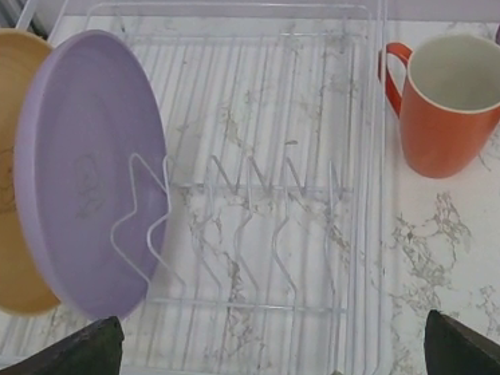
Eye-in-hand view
### If we moved the lilac plate at [89, 158] instead of the camera, which way sideways would it need to go to be horizontally centred in the photo?
A. right
B. left
A.

### If the robot picked up the lilac plate at [89, 158] and carried it over to the dish rack at [264, 295], would it move up or down in the image?
A. up
B. down
B.

### Given that the lilac plate at [89, 158] won't move, must the dish rack at [264, 295] go left or right to reach it?
A. left
B. right
A.

